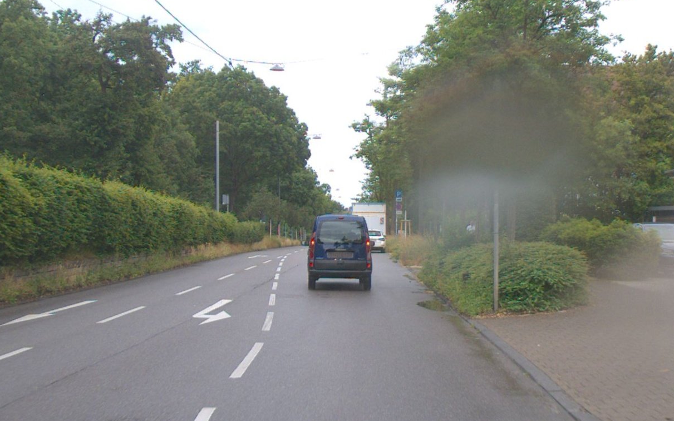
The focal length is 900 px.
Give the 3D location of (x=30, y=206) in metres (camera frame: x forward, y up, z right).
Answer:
(20.35, 0.09, -6.71)

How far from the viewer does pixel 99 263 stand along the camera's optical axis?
26.8m

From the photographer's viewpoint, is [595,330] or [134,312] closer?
[595,330]

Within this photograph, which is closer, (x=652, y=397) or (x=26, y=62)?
(x=652, y=397)

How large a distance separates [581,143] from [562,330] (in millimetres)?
26901

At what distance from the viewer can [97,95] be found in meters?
44.3

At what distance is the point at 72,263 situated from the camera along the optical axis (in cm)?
2436

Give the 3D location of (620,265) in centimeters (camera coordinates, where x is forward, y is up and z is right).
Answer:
(2163, -128, 698)

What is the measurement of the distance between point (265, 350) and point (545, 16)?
9571 mm

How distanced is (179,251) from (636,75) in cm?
2153

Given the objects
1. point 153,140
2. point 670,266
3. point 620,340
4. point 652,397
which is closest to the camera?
point 652,397

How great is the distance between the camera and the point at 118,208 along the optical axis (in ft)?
89.0

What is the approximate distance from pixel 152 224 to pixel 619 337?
77.6 feet

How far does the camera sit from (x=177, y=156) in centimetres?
6846

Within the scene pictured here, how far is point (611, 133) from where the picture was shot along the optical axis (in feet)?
125

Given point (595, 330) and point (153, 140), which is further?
point (153, 140)

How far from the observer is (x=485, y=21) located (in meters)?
18.0

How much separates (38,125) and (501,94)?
102 ft

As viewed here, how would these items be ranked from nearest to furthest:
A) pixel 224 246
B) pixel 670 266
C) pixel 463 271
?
pixel 463 271 → pixel 670 266 → pixel 224 246

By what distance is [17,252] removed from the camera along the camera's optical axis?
2040cm

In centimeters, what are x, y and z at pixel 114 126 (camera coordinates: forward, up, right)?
(4398, 383, -1059)

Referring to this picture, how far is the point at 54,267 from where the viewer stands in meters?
23.2

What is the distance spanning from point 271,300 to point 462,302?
4.50 metres
